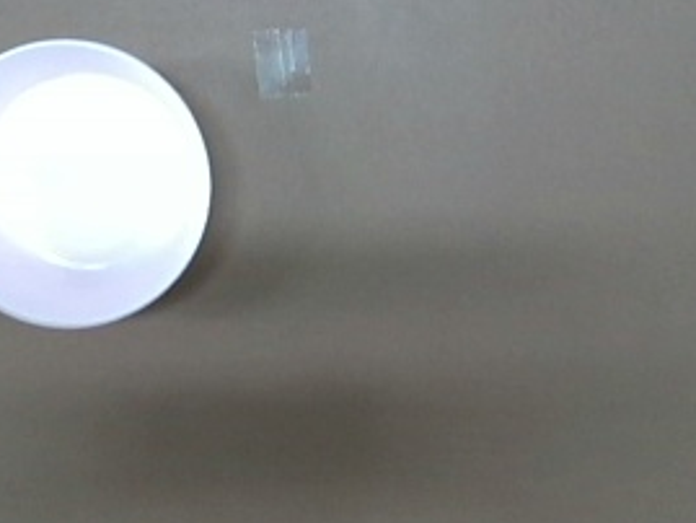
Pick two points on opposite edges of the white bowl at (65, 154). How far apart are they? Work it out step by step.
Real span ≈ 12.0 cm
Edge pixels: (67, 40), (67, 327)
Apparent span = 327 - 40 = 287 px
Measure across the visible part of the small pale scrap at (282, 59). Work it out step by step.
Real span ≈ 3.0 cm
Edge pixels: (282, 29), (282, 97)
Apparent span = 97 - 29 = 68 px
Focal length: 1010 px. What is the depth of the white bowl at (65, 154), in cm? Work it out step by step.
Distance from the camera = focal length * real span / apparent span = 1010 * 12.0 / 287 = 42.2 cm
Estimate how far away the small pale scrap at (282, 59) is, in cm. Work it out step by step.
Distance from the camera = focal length * real span / apparent span = 1010 * 3.0 / 68 = 44.6 cm
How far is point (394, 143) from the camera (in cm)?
44.8
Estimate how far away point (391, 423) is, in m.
0.457
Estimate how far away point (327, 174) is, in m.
0.450
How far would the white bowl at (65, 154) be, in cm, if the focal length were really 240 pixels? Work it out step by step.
Distance from the camera = focal length * real span / apparent span = 240 * 12.0 / 287 = 10.0 cm
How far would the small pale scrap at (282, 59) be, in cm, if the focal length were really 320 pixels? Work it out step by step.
Distance from the camera = focal length * real span / apparent span = 320 * 3.0 / 68 = 14.1 cm
